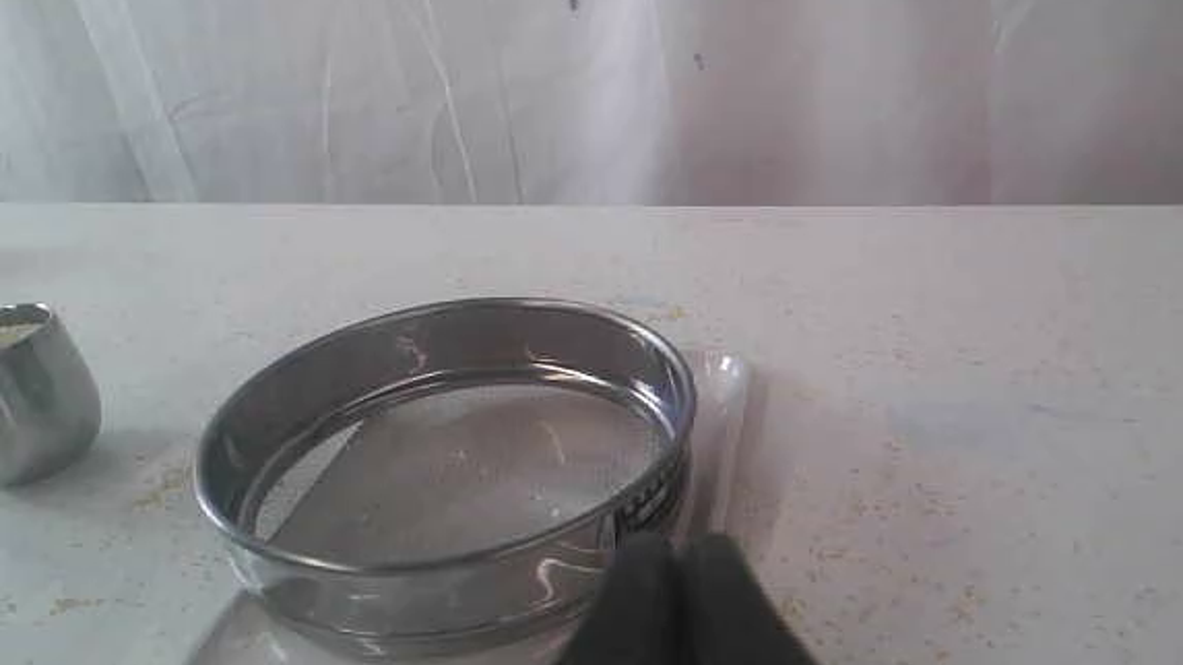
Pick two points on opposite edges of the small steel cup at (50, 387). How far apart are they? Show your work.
Actual size ≈ 8.3 cm
Edge pixels: (50, 310), (50, 473)
Apparent size = 473 - 310 = 163 px
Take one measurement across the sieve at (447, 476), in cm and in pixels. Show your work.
Actual size ≈ 18.7 cm
Edge pixels: (227, 541), (695, 404)
Apparent size = √((695 - 227)² + (541 - 404)²) = 488 px
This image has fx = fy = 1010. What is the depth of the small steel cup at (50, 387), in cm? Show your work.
Depth = focal length × actual size / apparent size = 1010 × 8.3 / 163 = 51.4 cm
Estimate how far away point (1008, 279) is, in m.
0.606
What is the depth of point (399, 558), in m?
0.429
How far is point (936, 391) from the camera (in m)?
0.504
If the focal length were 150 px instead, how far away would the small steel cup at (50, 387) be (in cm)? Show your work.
Depth = focal length × actual size / apparent size = 150 × 8.3 / 163 = 7.6 cm
